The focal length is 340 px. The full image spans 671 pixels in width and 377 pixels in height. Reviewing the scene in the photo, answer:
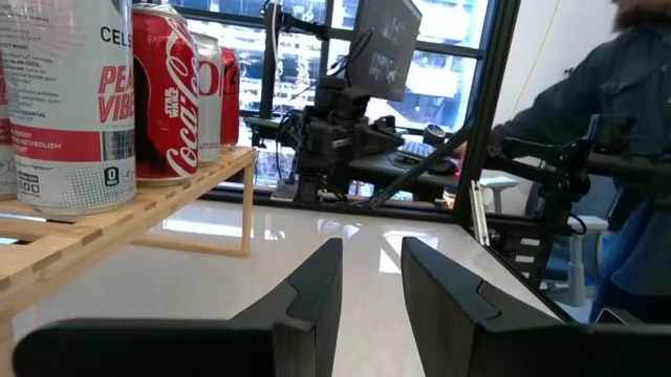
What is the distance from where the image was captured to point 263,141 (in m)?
1.269

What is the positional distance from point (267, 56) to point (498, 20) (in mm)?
771

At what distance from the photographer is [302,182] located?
0.770m

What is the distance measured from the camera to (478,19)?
2.978 meters

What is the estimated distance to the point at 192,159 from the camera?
268 millimetres

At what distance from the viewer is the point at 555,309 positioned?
18.80 inches

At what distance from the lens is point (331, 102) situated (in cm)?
65.6

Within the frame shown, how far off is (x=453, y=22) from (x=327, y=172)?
2830mm

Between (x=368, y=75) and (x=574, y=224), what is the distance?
0.742m

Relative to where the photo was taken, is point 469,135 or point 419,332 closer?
point 419,332

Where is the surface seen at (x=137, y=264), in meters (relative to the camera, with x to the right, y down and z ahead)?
(-0.275, 0.100, 0.461)

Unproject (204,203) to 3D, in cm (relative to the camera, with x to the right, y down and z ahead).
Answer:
(-28.6, 2.6, 72.5)

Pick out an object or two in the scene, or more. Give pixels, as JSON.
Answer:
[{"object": "person", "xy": [635, 82]}]

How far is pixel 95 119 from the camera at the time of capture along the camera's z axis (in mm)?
179

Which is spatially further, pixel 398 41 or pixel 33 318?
pixel 398 41

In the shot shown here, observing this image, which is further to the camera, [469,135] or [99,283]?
[469,135]

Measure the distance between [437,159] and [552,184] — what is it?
0.953ft

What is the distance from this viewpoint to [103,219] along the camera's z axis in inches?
7.36
